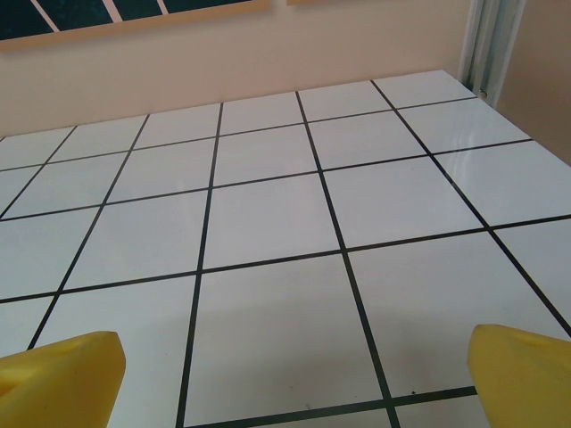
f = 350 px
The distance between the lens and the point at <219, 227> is 27.6 cm.
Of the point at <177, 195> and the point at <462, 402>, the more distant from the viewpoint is the point at <177, 195>.
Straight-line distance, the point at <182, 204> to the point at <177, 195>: 1.7 cm.
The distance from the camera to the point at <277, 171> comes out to 32.6 cm.
